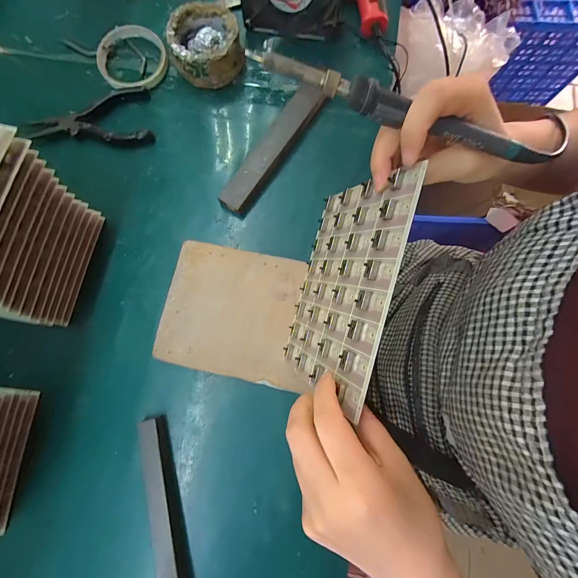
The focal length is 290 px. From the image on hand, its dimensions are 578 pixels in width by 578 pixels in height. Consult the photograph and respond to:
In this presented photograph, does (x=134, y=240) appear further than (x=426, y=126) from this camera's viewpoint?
Yes

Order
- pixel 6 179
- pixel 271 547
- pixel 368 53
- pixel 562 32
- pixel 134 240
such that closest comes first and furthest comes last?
pixel 6 179 → pixel 271 547 → pixel 134 240 → pixel 368 53 → pixel 562 32

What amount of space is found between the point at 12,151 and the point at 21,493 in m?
0.32

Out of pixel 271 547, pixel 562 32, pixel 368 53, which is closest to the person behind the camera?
pixel 271 547

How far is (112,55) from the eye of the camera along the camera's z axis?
0.37 meters

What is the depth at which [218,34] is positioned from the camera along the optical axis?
1.134 feet

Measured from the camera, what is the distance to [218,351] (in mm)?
292

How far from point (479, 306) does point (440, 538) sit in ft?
0.49

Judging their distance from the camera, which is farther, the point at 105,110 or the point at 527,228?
the point at 105,110

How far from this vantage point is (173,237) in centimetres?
32.7

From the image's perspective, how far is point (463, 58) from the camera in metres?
0.59

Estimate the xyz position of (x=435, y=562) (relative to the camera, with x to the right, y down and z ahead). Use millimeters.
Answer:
(81, 151, 160)

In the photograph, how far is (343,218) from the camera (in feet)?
0.82

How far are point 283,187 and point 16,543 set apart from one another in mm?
442

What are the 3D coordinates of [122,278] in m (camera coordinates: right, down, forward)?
(-0.185, -0.011, 0.320)

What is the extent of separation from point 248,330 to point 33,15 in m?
0.51

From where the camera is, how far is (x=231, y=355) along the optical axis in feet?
0.95

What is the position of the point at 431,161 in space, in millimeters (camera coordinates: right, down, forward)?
(101, -90, 204)

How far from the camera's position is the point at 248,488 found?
0.28m

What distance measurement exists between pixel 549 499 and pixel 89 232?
42.1 centimetres

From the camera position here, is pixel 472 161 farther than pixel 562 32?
No

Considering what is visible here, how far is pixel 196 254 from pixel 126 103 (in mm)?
216

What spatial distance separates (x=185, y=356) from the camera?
0.29 metres
